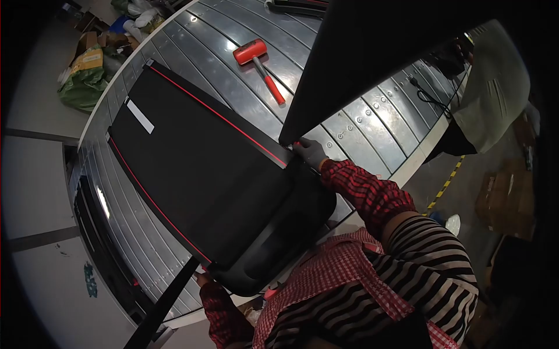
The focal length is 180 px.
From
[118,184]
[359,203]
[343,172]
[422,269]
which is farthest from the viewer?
[118,184]

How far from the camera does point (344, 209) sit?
58.0 cm

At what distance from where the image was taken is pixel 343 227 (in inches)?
22.30

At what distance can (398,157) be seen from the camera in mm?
540

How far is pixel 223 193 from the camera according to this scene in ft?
1.75

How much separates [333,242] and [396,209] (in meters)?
0.24

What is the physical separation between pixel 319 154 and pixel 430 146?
0.51 metres

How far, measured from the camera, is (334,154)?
1.883 ft

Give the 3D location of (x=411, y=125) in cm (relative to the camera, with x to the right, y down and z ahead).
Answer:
(53.5, -20.8, 52.7)

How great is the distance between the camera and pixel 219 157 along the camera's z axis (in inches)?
21.13

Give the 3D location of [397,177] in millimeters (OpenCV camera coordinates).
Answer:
(445, -1, 543)

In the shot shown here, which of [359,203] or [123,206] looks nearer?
[359,203]

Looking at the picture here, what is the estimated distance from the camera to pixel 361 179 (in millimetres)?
379

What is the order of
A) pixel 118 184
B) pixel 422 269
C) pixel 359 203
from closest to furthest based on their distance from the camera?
pixel 422 269 → pixel 359 203 → pixel 118 184

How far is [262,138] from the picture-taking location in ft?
1.68

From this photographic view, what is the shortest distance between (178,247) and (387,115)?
0.99m

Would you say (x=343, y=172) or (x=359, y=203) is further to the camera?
(x=343, y=172)

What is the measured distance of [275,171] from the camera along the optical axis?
1.674 feet

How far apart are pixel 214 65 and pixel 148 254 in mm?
948

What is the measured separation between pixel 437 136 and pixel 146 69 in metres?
1.37

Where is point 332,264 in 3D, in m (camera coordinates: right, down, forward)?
(0.090, 0.136, 0.247)

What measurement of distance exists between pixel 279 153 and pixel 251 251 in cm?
30.1
